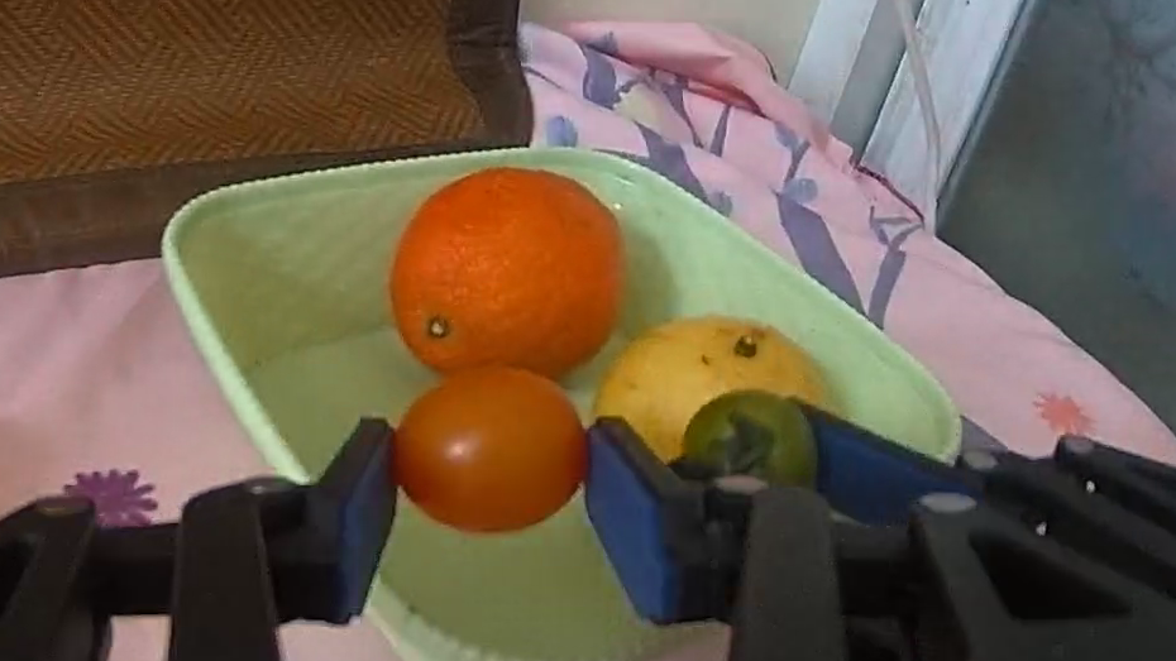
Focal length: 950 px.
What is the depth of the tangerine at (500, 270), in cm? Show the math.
Actual size ≈ 6.5 cm
Opposite edges: (393, 264), (623, 277)
Size in the image = √((623 − 393)² + (277 − 264)²) = 230 px
Depth = focal length × actual size ÷ size in the image = 950 × 6.5 ÷ 230 = 26.8 cm
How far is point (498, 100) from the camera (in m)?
0.431
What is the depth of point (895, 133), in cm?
55.3
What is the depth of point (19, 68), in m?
0.336
